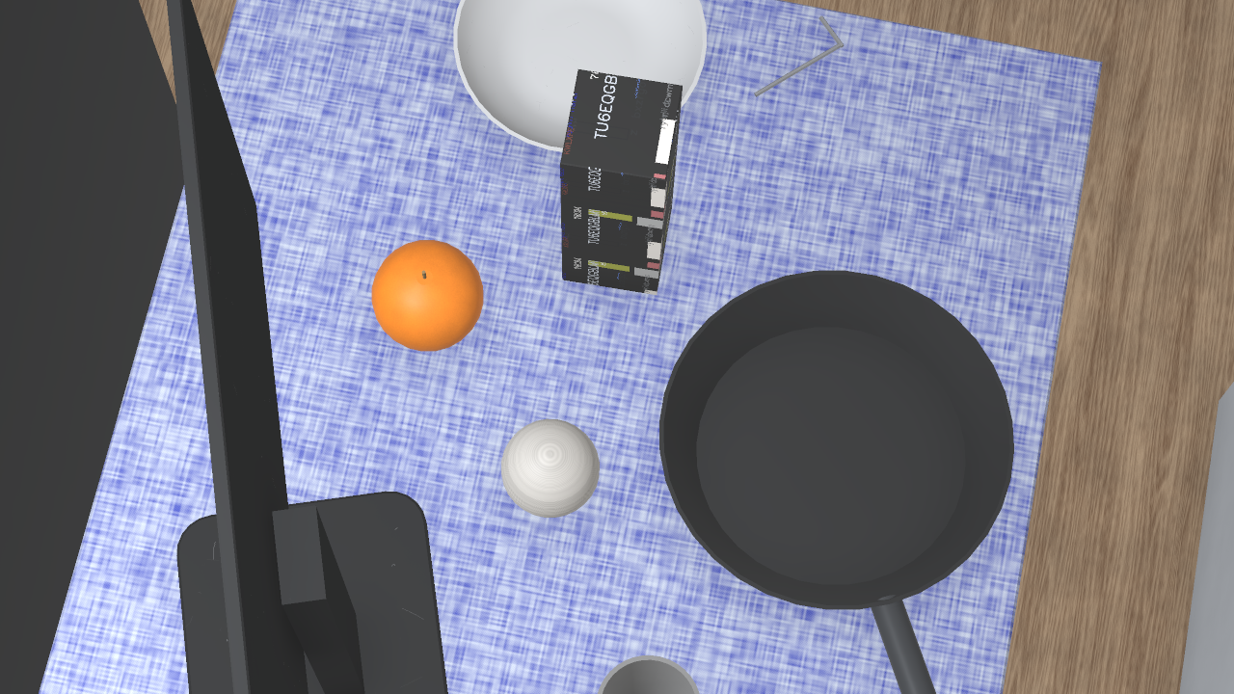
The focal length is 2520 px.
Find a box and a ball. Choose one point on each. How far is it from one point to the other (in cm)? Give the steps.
Box: pixel (618, 180), depth ~ 159.6 cm
Ball: pixel (549, 467), depth ~ 166.8 cm
Offset across the image ~ 19.1 cm
Depth offset = 166.8 - 159.6 = 7.2 cm
Straight-line distance = sqrt(offset across the image**2 + depth offset**2) = sqrt(19.1**2 + 7.2**2) = 20.4 cm
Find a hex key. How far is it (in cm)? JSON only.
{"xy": [808, 63], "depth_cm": 183.7}
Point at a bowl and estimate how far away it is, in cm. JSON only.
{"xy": [561, 39], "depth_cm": 183.9}
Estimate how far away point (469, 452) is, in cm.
173.9
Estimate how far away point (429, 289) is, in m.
1.703
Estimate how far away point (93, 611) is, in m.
1.699
